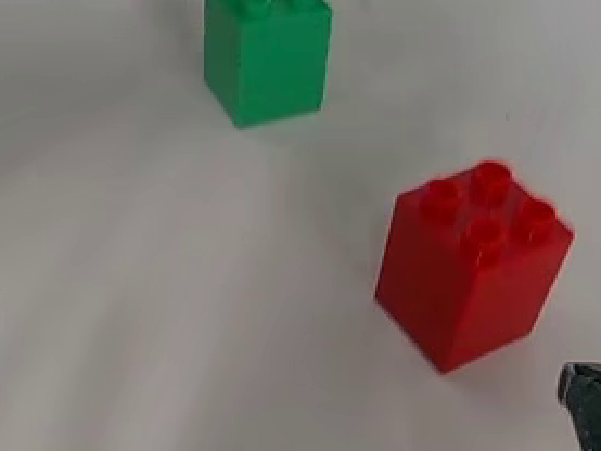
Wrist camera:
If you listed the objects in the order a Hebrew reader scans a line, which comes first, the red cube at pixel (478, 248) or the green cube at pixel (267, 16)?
the red cube
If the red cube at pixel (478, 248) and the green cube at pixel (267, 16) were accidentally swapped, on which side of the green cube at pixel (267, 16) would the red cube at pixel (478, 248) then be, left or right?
left
